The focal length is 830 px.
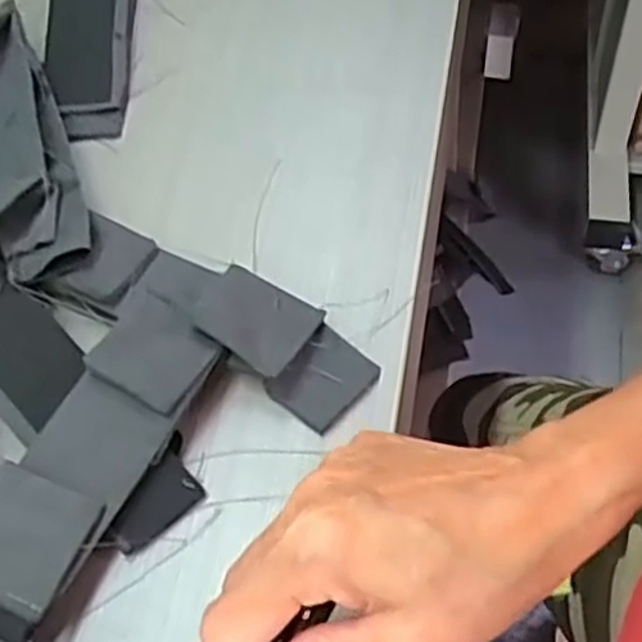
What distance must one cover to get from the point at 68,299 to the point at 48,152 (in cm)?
8.4

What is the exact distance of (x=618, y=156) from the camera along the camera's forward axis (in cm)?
123.8

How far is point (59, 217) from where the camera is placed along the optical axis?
1.457 feet

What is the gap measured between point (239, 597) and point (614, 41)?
3.427 feet

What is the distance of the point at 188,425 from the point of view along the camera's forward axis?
15.80 inches

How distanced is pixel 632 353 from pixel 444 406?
67.8 cm

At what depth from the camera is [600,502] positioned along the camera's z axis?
244 millimetres

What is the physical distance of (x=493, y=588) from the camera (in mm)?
234

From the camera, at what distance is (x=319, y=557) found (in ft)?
0.77

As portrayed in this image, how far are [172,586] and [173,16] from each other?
365mm

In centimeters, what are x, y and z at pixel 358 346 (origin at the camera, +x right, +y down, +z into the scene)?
(2.0, 1.3, 41.3)

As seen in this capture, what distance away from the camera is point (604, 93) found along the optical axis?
1.17 m

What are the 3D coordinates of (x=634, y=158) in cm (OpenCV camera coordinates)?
(48.1, -24.9, 124.1)

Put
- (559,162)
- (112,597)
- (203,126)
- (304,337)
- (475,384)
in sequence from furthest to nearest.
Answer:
(559,162) → (475,384) → (203,126) → (304,337) → (112,597)

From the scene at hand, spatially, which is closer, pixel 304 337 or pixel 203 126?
pixel 304 337

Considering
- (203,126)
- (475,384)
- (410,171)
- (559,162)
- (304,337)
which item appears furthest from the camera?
(559,162)

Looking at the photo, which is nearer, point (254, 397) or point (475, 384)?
point (254, 397)

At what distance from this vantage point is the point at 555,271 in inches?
48.62

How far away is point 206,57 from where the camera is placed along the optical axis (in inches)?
21.36

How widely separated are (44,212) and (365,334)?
0.560 feet

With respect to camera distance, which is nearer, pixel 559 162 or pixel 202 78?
pixel 202 78

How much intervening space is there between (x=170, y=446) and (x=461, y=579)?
19.1 cm

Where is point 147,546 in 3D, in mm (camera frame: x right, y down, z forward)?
(-74, 99, 371)
